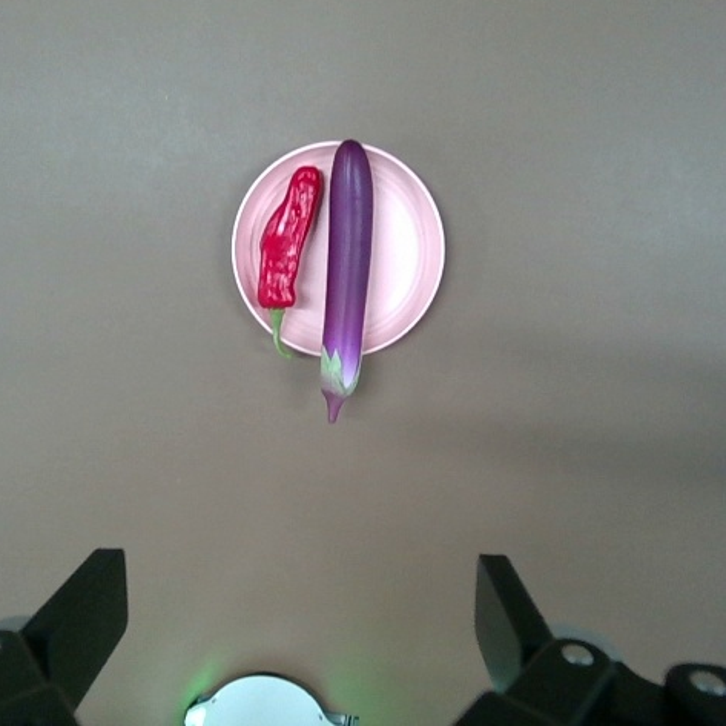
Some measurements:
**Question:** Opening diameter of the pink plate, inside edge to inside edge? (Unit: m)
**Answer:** 0.19 m

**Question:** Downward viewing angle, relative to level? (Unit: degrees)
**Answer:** 78°

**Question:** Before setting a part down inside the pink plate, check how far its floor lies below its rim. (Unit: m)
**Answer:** 0.02 m

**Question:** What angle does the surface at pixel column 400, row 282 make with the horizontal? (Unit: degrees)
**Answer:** 6°

